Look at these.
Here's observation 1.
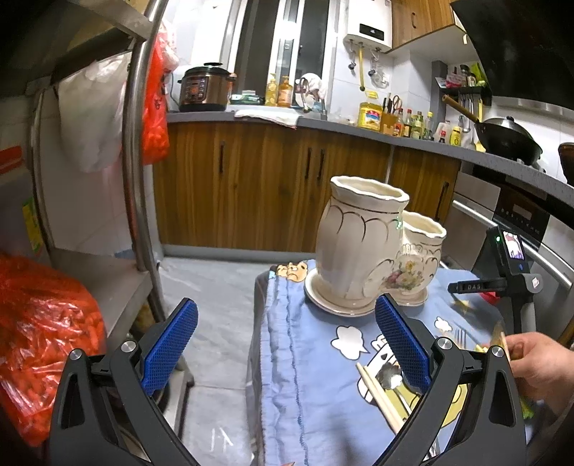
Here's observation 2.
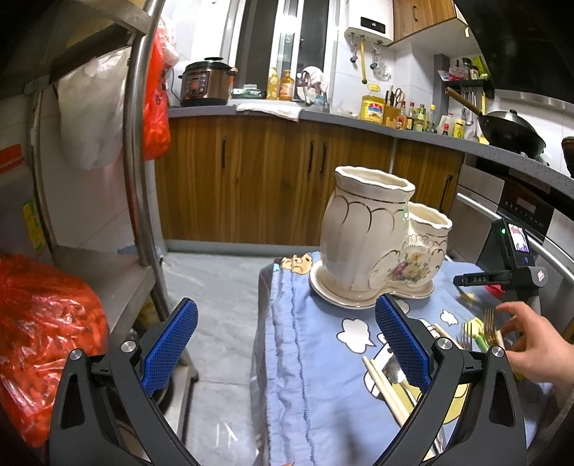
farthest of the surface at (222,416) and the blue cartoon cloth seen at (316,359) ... the surface at (222,416)
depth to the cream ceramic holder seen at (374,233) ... 189 mm
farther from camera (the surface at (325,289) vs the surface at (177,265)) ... the surface at (177,265)
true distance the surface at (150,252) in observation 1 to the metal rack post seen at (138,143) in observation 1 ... 191 mm
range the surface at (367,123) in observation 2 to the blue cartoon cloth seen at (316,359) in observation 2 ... 1029 mm
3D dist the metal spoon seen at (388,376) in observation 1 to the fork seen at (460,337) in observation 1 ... 143 mm
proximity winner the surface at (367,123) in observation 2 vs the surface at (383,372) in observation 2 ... the surface at (383,372) in observation 2
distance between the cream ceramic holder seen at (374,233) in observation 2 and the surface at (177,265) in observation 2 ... 1136 mm
